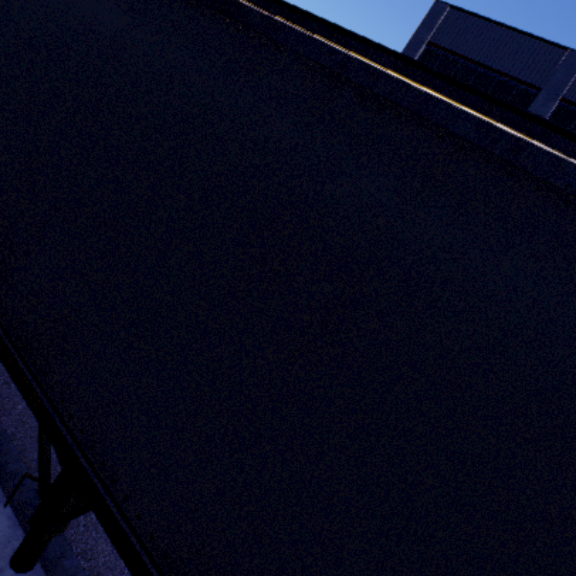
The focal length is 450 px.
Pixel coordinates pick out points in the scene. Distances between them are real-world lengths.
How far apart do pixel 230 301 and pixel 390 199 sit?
0.98 m

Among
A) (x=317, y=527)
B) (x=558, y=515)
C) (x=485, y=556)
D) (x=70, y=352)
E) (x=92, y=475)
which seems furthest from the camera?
(x=70, y=352)

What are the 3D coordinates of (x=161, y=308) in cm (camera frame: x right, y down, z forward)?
(-69, 9, 266)

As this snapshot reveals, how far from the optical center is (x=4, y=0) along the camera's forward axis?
12.6 ft

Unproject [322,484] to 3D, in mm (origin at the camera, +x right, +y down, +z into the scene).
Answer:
(164, 830, 2103)

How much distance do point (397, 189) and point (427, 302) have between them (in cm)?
53

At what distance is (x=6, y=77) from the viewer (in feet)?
12.1

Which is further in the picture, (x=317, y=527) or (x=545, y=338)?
(x=317, y=527)

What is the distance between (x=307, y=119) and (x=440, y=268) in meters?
1.04

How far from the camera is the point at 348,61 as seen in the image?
2150 millimetres

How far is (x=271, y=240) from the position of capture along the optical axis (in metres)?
2.32

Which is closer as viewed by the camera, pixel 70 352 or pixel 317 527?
pixel 317 527

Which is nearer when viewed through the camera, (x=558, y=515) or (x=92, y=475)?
(x=558, y=515)

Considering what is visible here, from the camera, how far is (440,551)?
1840 millimetres

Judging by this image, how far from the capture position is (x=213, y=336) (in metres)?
2.46

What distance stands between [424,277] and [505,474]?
792mm

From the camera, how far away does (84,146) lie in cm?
313

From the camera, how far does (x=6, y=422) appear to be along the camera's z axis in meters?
4.55

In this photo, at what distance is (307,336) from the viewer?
2186 millimetres

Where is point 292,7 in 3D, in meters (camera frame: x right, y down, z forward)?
(0.02, -1.58, 2.37)

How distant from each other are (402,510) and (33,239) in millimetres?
2850

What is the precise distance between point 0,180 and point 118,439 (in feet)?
7.17

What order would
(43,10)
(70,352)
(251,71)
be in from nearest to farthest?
1. (251,71)
2. (70,352)
3. (43,10)
